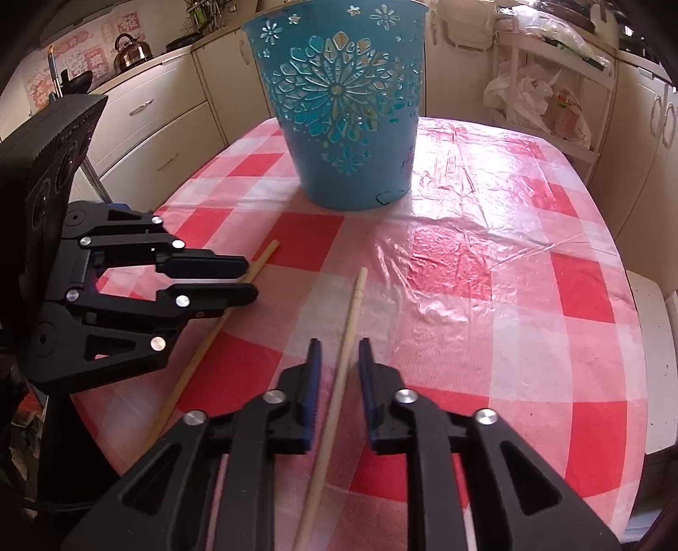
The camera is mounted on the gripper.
closest between the teal perforated bucket located at x=343, y=106 and the red-and-white checked tablecloth located at x=487, y=263: teal perforated bucket
farther target (pixel x=154, y=189, pixel x=187, y=289): pixel x=154, y=189
pixel x=409, y=228 depth (from camera) (inches): 7.3
pixel x=239, y=306 camera distance (inches): 6.0
pixel x=293, y=287 distance from viewpoint (inches): 6.6
depth diff pixel x=271, y=133 - pixel x=332, y=455 (inches): 9.6
